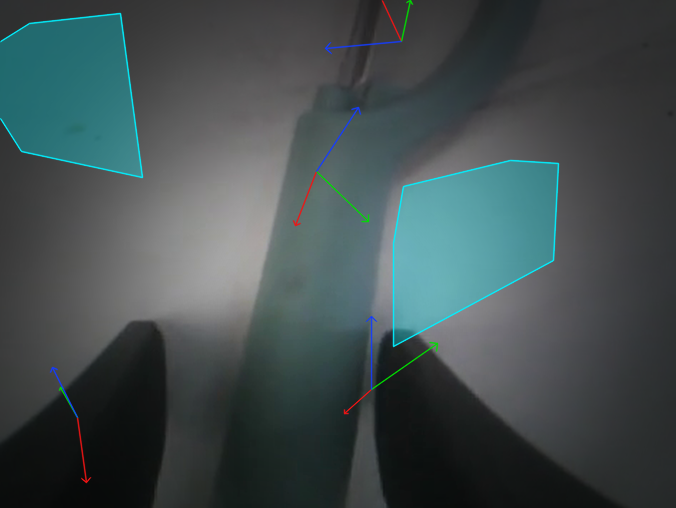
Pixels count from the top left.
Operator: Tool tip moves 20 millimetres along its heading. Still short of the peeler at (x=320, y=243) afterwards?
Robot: No
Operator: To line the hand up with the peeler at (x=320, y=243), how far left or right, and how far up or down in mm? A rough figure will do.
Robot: Right by 7 millimetres, up by 25 millimetres
